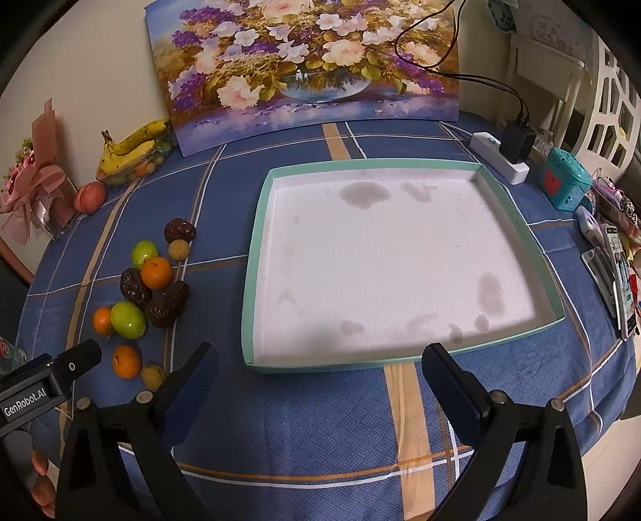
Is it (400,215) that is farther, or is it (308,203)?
(308,203)

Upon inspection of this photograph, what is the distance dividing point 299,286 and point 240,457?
16.0 centimetres

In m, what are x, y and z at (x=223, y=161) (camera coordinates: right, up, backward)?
(-0.163, 0.194, -0.365)

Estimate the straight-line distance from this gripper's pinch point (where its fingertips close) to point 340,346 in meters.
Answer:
0.07

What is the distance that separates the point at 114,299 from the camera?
24.4 centimetres

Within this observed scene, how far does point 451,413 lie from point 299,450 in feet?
0.43

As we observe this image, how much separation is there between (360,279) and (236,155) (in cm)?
31.5

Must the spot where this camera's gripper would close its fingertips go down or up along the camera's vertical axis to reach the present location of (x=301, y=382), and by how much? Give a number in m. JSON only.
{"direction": "down", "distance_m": 0.047}

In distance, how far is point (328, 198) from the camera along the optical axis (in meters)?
0.28

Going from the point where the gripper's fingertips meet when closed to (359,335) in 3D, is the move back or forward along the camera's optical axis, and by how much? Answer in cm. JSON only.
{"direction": "forward", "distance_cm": 6.5}

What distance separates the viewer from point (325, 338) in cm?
19.6

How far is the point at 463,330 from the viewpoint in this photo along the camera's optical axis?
7.23 inches

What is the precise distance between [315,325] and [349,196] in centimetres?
16.0

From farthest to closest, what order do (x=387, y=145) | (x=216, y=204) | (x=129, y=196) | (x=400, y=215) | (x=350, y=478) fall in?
(x=129, y=196), (x=387, y=145), (x=216, y=204), (x=400, y=215), (x=350, y=478)

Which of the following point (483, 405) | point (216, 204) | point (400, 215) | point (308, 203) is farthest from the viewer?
point (216, 204)

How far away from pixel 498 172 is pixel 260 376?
0.44 meters

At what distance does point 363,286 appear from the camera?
217mm

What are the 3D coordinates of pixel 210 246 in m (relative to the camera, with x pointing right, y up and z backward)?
(-0.126, 0.034, -0.266)

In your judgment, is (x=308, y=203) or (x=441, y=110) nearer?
(x=308, y=203)

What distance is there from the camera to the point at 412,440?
14.5cm

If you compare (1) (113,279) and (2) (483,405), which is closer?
(2) (483,405)

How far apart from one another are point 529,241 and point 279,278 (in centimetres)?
27.5

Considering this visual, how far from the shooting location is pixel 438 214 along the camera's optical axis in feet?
0.83

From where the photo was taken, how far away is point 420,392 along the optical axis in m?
0.17

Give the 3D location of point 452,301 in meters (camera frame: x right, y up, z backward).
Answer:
(0.120, -0.024, -0.199)

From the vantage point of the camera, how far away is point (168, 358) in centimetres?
19.9

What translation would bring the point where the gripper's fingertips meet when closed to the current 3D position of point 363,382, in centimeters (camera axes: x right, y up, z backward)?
(3.3, -4.7, -4.6)
